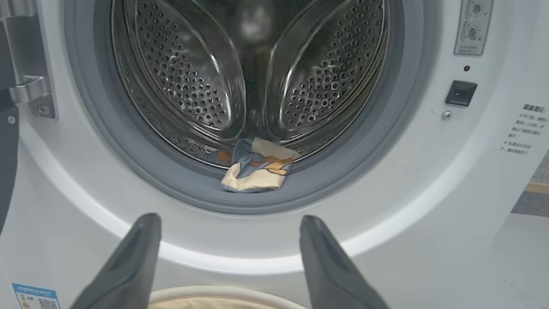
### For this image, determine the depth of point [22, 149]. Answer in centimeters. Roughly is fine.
35

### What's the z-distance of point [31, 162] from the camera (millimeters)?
353

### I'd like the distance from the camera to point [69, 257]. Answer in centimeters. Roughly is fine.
42

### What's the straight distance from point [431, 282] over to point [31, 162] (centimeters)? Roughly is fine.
48

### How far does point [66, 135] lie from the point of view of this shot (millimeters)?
358

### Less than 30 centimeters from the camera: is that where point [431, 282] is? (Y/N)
N

